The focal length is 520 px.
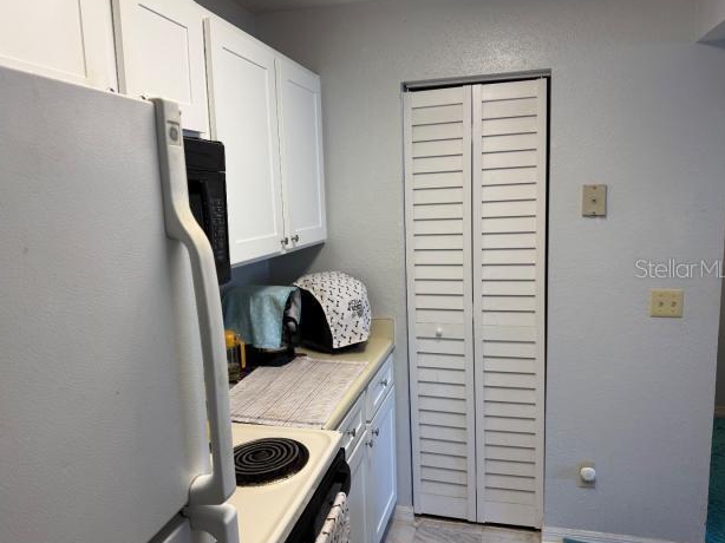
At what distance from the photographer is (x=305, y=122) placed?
2104mm

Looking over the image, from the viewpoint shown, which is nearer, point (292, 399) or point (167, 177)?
point (167, 177)

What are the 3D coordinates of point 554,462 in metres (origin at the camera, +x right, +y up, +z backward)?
(0.82, -0.81, -2.22)

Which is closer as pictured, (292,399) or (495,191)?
(292,399)

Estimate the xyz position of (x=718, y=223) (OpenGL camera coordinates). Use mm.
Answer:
(1330, 179, -1934)

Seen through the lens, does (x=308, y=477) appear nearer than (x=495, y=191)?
Yes

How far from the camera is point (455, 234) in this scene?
2211mm

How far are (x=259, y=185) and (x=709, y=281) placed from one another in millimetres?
1706

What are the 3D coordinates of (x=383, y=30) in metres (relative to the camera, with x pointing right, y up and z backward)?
(0.09, 1.00, -2.16)

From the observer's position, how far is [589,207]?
2.02 meters

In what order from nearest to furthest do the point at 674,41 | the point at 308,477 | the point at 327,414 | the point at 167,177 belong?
the point at 167,177
the point at 308,477
the point at 327,414
the point at 674,41

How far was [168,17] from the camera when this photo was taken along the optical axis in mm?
1286

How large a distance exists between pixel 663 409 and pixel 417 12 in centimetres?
188

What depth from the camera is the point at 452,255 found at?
2224mm

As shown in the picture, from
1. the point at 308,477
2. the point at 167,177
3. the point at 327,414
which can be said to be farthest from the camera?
the point at 327,414

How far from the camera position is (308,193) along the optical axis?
2.15 meters

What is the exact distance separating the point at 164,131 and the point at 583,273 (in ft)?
6.09

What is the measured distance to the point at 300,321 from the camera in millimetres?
2071

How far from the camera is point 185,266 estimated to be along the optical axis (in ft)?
2.05

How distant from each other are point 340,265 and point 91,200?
1884 mm

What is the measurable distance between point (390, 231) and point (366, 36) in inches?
32.7

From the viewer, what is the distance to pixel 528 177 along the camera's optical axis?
2099mm

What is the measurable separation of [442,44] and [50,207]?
6.43 feet
